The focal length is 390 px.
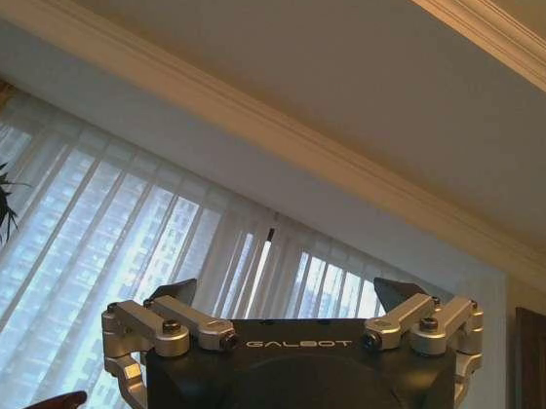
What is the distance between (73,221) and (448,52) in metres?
2.24

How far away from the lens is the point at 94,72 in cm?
187.6

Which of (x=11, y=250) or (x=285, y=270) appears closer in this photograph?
(x=11, y=250)

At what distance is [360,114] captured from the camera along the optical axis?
189.2 cm

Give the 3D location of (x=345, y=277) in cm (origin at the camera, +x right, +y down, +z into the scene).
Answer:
(58.4, 58.4, 312.0)

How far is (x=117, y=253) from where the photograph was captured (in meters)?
2.43

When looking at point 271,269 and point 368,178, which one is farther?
point 271,269

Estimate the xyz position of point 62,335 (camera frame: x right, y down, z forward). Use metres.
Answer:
(-1.206, 0.752, 2.176)

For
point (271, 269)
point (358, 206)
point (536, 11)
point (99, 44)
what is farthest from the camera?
point (271, 269)

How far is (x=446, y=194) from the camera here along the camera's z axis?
7.427 ft

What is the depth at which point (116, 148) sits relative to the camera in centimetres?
263.0

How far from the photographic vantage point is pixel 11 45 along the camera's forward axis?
1881mm

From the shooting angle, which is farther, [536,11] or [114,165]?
[114,165]

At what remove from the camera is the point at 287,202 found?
2.52m

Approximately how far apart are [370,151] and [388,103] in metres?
0.40

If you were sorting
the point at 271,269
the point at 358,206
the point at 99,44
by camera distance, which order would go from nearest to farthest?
the point at 99,44, the point at 358,206, the point at 271,269

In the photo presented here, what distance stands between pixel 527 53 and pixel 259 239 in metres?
1.99

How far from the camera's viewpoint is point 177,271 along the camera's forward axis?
256.3 centimetres

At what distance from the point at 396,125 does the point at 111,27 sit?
1.49 m

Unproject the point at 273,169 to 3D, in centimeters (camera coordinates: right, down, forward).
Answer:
(0.1, -20.0, 219.6)

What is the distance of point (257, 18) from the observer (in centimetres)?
157.4

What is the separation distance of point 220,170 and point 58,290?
47.16 inches

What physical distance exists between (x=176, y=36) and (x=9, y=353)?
1902 millimetres
